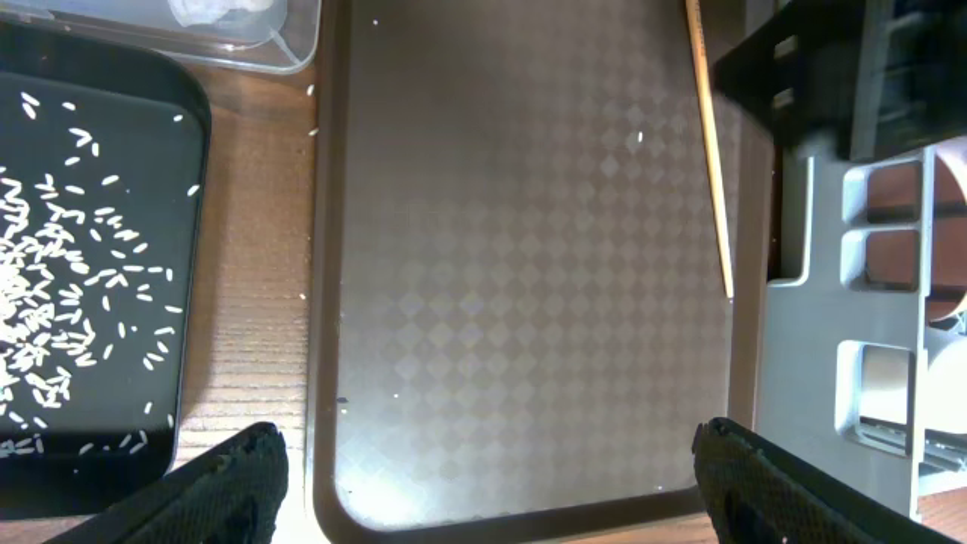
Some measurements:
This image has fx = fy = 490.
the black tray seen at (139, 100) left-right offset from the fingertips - Left: 161 millimetres.
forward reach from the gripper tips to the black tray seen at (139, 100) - 167 millimetres.
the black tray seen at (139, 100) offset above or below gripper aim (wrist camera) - Up: 45 millimetres.
